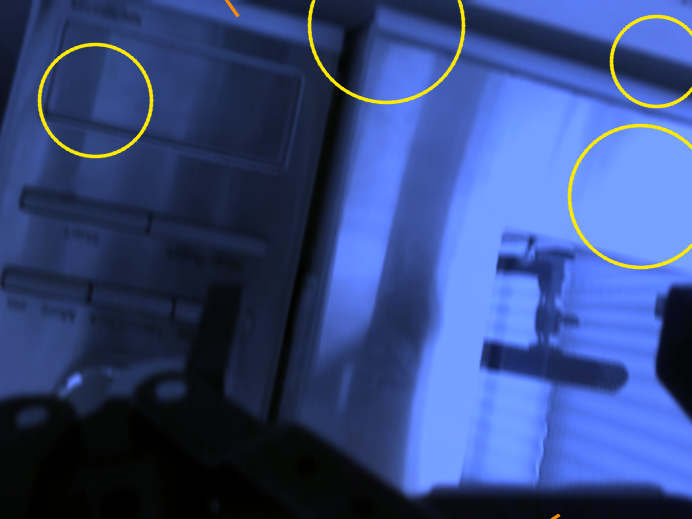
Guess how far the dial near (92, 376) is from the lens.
Roughly 196 mm.
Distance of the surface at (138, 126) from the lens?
Roughly 208 mm.
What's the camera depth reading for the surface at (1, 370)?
Roughly 197 mm.
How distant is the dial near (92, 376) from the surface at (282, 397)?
Roughly 55 mm.
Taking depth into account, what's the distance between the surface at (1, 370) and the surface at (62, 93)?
Roughly 75 mm.
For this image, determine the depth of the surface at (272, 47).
Roughly 218 mm.
